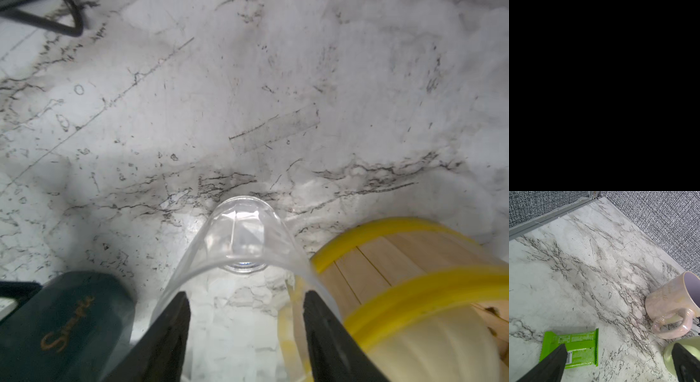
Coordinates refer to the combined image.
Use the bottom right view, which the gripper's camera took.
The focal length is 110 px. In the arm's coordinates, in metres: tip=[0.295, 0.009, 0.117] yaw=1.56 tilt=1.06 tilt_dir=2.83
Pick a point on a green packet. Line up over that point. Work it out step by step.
Green packet: pixel (573, 348)
Spot straight below the gripper: (588, 352)
Offset right in the picture ≈ -0.024 m
Offset up in the picture ≈ 0.006 m
Picture right, in the arm's axes = (cos(yaw), sin(yaw)) = (cos(1.56), sin(1.56)) = (0.011, 1.000)
Picture up, in the arm's axes = (-sin(yaw), cos(yaw)) = (-1.000, 0.011)
Move = offset right * picture right + offset up * picture up = -0.024 * (0.011, 1.000) + 0.006 * (-1.000, 0.011) = (-0.006, -0.024) m
Target = tip + move = (0.295, 0.009) + (-0.006, -0.024) = (0.289, -0.015) m
Distance to move = sqrt((-0.006)^2 + (-0.024)^2) = 0.025 m
Already lined up (within 0.02 m)? 0.025 >= 0.02, so no
